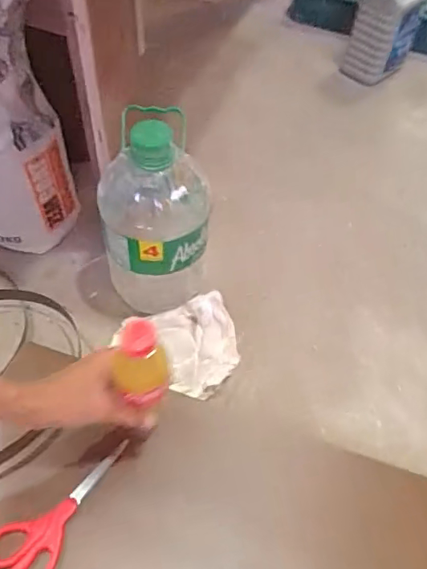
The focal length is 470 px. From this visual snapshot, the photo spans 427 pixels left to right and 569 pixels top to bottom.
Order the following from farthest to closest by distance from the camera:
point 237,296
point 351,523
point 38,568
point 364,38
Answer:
point 364,38, point 237,296, point 351,523, point 38,568

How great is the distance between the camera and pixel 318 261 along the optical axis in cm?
81.5

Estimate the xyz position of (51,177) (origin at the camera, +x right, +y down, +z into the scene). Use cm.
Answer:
(-25.3, -16.9, 73.3)

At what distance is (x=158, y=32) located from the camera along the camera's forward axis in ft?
3.565

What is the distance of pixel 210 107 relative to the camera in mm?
1084

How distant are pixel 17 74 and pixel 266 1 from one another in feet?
3.820

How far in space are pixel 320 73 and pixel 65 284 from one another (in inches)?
34.34

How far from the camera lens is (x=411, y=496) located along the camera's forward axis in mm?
553

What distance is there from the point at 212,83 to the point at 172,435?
2.816 ft

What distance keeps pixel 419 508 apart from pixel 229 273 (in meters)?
0.411

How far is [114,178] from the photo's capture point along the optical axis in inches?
22.35

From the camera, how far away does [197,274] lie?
29.63 inches

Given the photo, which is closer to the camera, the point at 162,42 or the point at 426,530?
the point at 426,530

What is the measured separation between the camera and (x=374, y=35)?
1078 millimetres

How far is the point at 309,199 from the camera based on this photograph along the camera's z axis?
0.916 metres

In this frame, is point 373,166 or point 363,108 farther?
point 363,108

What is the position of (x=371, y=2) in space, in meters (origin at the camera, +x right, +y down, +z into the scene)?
(0.362, -0.647, 1.026)

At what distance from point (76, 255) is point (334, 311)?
44.1cm

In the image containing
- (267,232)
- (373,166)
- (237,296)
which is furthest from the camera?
(373,166)

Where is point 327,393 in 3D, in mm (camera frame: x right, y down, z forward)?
(165, 155, 682)

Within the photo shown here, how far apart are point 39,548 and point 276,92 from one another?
1.041m

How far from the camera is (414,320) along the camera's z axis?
759mm

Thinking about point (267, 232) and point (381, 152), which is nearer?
point (267, 232)
